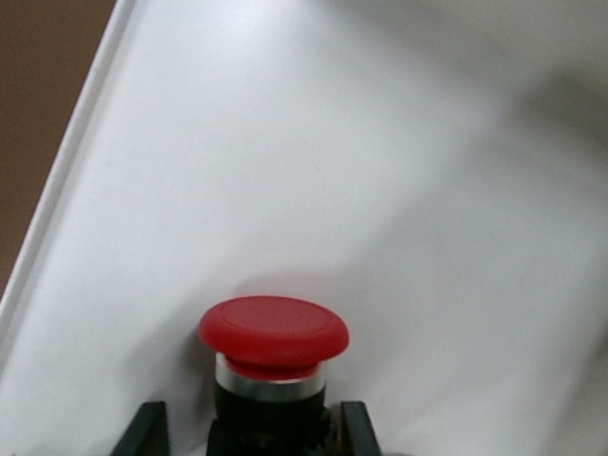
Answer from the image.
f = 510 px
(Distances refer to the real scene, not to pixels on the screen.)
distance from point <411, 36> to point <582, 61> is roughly 5.2 cm
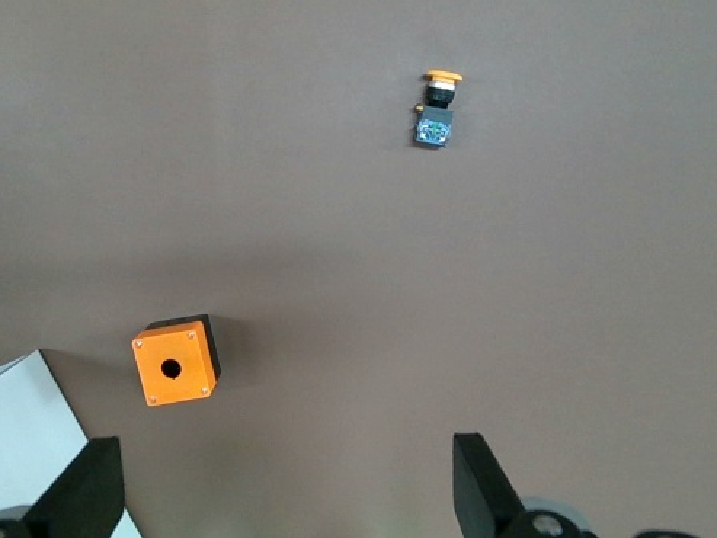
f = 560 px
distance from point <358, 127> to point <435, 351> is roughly 27.5 cm
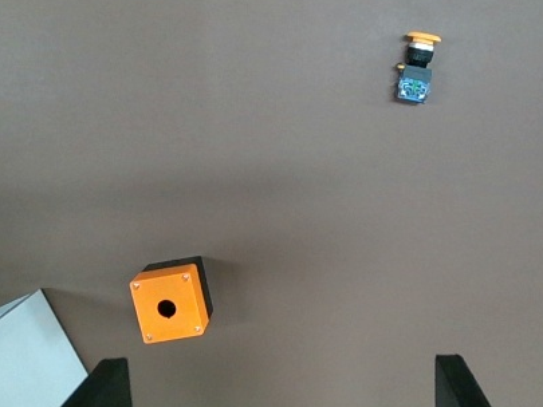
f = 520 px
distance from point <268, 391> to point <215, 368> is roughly 7.7 cm
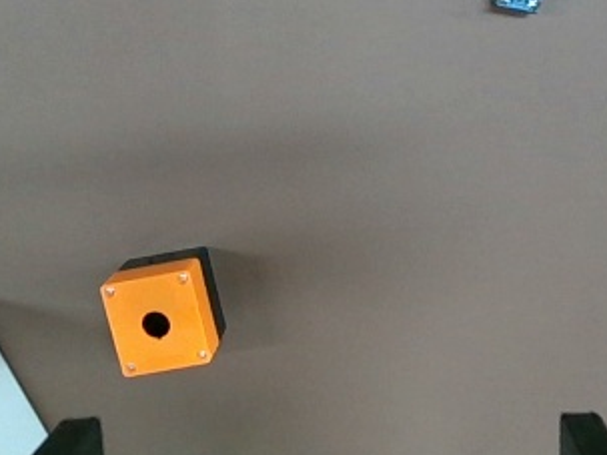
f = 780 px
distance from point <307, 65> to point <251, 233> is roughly 14.9 cm
